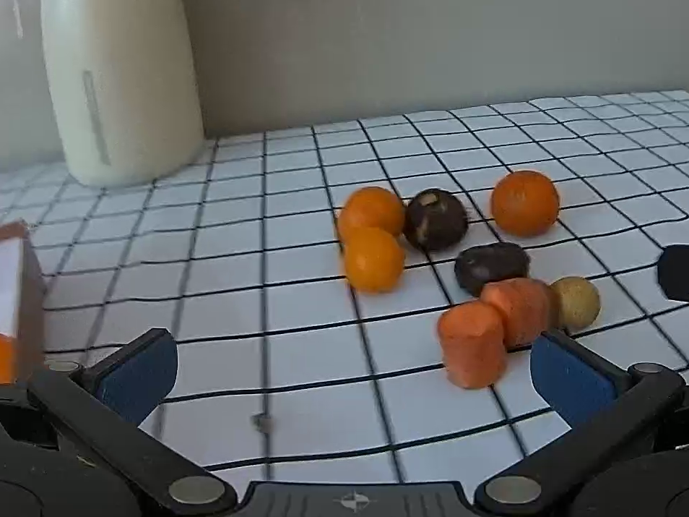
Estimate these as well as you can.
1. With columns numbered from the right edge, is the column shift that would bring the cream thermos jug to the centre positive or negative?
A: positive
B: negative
B: negative
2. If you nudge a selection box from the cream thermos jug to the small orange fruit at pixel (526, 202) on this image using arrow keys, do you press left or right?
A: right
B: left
A: right
